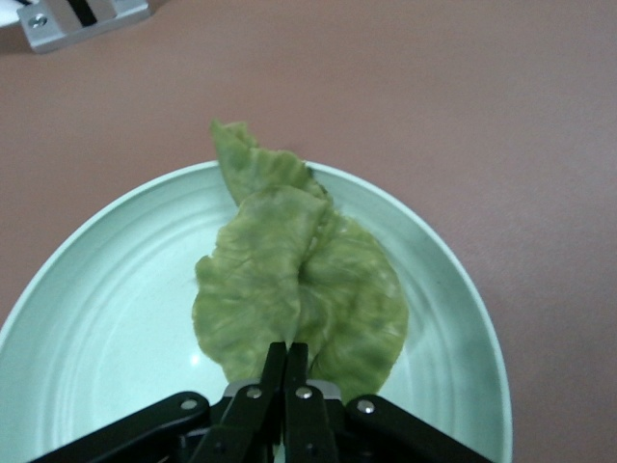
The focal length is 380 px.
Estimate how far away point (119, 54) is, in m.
0.247
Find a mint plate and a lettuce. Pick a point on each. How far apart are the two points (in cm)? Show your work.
Mint plate: pixel (96, 319), depth ≈ 16.9 cm
Lettuce: pixel (299, 289), depth ≈ 16.6 cm
Difference in the image plane ≈ 9.3 cm
Depth difference = 16.9 − 16.6 = 0.3 cm
Total distance = √(difference in the image plane² + depth difference²) = √(9.3² + 0.3²) = 9.3 cm
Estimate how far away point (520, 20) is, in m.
0.268
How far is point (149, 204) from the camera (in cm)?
17.9
